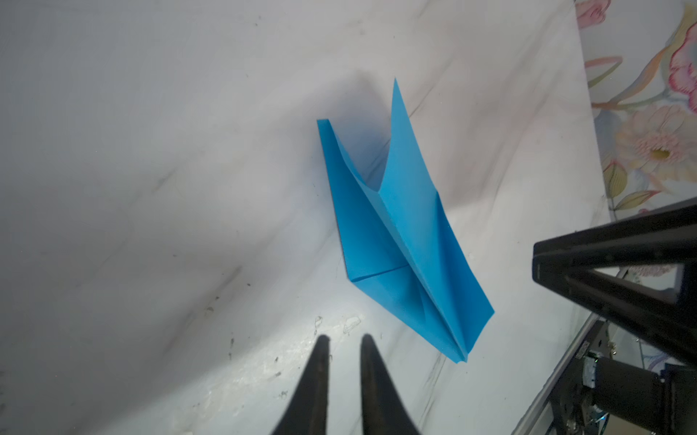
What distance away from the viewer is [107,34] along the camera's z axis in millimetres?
106

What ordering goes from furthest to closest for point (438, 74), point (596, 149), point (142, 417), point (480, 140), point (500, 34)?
point (596, 149) > point (500, 34) > point (480, 140) > point (438, 74) > point (142, 417)

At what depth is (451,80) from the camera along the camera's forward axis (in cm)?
23.3

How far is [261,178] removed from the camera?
135mm

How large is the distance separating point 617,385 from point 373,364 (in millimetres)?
424

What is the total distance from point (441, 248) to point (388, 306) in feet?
0.208

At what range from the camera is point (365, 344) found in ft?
0.280

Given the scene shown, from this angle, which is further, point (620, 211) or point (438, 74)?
point (620, 211)

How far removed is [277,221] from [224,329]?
5.7cm

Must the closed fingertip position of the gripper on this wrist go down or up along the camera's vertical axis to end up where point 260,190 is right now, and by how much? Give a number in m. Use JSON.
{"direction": "up", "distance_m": 0.062}

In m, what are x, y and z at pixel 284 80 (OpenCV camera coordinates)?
(-0.036, -0.074, 0.146)

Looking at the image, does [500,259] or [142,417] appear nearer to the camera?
[142,417]

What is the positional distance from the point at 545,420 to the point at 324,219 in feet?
1.161

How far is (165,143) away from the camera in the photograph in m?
0.114

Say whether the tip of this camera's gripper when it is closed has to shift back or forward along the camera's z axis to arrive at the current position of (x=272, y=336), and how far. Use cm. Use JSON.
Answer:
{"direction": "forward", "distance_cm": 3.8}

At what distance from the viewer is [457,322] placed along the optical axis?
0.605ft

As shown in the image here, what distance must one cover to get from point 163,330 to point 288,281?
5.9 centimetres

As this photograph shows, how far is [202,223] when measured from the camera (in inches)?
4.69

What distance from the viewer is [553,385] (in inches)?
11.68

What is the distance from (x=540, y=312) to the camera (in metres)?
0.292

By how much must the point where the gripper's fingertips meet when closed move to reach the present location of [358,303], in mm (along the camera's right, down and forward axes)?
(10, 6, 67)

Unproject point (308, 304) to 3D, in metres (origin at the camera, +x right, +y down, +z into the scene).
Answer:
(-0.021, 0.051, 0.144)

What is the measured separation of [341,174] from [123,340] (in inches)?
5.14

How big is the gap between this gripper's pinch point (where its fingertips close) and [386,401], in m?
0.033

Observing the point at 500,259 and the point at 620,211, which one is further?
the point at 620,211

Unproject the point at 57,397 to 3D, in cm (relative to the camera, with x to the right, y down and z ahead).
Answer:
(-10.8, 6.5, 9.1)

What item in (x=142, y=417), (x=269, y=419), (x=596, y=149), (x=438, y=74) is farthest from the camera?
(x=596, y=149)
